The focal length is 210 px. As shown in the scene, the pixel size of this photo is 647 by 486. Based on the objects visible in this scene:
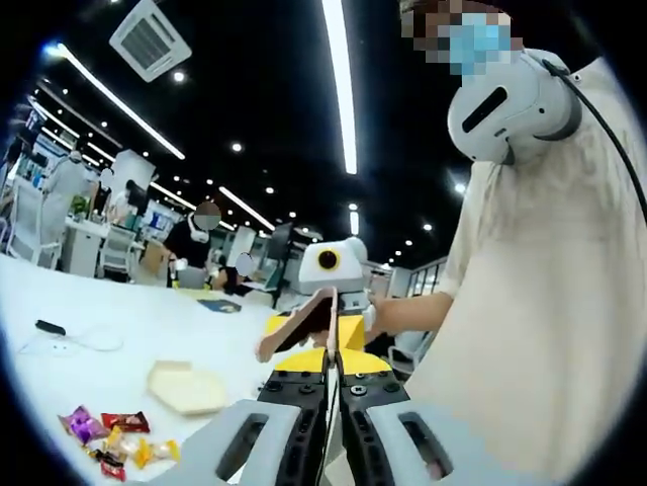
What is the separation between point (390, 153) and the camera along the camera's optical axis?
102.39 inches

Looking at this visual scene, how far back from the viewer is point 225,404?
37.1 cm

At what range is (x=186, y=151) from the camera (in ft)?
11.772

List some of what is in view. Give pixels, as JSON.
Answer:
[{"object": "white tabletop", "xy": [111, 339]}]

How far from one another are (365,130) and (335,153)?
77.4 cm

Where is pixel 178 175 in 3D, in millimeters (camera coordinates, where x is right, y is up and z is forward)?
(-4087, 1971, 4612)

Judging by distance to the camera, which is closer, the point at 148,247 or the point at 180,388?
the point at 180,388

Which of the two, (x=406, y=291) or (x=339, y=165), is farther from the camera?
(x=406, y=291)

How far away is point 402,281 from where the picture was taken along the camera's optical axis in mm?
6132

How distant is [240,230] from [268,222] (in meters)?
0.793

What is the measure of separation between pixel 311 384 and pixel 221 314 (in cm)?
124.9

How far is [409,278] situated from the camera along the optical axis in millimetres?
6189

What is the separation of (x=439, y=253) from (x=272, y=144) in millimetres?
4833

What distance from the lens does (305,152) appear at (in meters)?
3.140

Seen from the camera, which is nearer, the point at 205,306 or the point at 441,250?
the point at 205,306

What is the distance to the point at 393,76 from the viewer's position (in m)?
1.479

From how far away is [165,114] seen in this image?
2.426 meters

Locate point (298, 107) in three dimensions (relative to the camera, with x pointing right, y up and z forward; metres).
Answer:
(-0.362, 1.769, 2.290)
